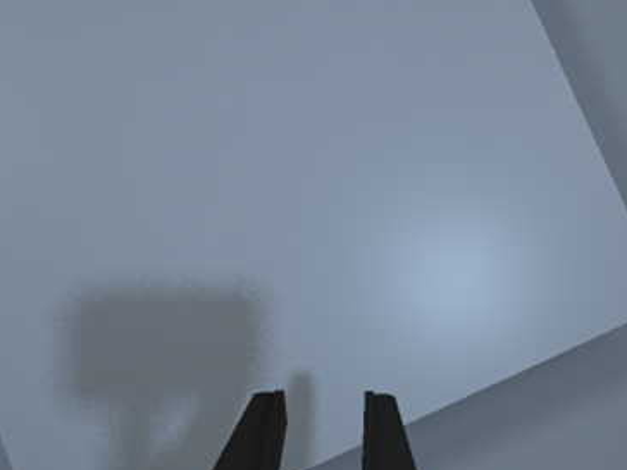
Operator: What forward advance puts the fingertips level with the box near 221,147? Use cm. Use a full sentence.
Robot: Along the tool axis, the box near 221,147 sits beyond the tool tip by 11.0 centimetres.
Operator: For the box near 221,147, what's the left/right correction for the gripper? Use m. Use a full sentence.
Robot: The sideways correction needed to align the end effector with the box near 221,147 is 0.045 metres to the left.
